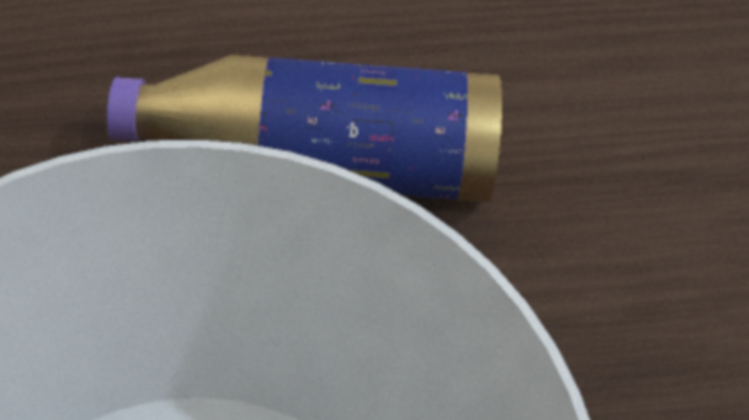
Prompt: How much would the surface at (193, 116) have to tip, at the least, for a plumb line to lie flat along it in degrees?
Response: 42°

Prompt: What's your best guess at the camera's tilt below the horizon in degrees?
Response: 53°

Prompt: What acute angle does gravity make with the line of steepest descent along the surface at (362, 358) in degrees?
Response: 14°

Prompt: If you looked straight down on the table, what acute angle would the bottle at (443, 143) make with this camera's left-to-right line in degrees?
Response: 3°

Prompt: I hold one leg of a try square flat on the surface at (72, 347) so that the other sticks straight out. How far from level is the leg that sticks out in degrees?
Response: 14°

